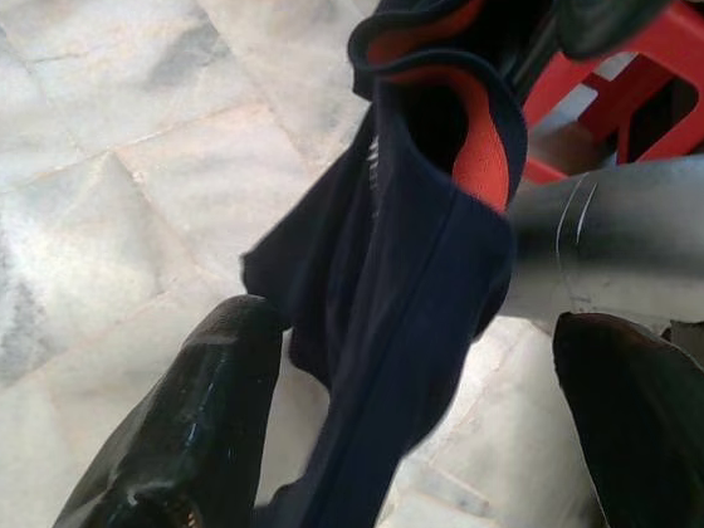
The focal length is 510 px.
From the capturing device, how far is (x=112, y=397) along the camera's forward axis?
699mm

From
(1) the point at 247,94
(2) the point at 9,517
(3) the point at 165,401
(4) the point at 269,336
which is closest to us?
(3) the point at 165,401

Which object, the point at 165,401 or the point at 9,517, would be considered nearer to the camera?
the point at 165,401

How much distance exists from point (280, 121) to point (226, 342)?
910 mm

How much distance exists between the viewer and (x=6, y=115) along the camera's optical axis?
80.0 centimetres

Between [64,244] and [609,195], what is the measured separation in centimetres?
73.3

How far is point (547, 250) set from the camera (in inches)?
11.74

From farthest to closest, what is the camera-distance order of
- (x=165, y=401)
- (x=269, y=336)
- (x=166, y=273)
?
(x=166, y=273)
(x=269, y=336)
(x=165, y=401)

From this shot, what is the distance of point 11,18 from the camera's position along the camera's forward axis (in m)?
0.862

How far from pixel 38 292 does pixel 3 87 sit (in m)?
0.344

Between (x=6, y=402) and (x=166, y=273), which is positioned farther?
(x=166, y=273)

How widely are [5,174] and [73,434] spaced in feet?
1.289

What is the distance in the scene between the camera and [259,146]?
0.907m

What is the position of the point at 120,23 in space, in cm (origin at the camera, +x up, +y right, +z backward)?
(42.2, -40.5, -91.4)

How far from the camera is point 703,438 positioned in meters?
0.060

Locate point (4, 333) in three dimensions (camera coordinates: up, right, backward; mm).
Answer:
(-92, -459, -690)

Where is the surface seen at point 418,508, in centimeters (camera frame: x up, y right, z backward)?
(-36.1, 9.8, -74.2)

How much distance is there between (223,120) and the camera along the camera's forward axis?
2.967ft

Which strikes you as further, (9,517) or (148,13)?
(148,13)

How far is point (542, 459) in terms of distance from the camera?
0.826 m

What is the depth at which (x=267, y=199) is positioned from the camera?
2.868 feet

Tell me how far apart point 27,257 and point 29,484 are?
302 mm

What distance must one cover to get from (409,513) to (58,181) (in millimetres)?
718
